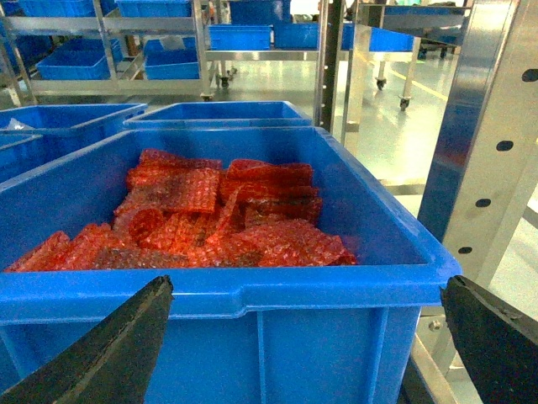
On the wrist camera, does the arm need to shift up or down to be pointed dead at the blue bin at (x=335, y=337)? down
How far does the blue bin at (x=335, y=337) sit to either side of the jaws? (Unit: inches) 1.0 to the right
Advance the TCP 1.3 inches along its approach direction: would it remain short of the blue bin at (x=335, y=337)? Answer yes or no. Yes
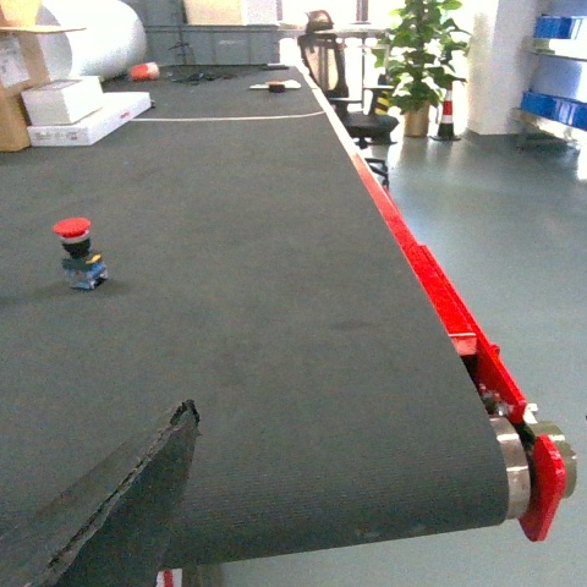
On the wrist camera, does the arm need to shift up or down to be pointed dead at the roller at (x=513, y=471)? down
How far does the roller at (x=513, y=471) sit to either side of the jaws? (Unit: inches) 4.7 to the right
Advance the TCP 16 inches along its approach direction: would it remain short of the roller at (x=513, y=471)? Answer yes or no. No
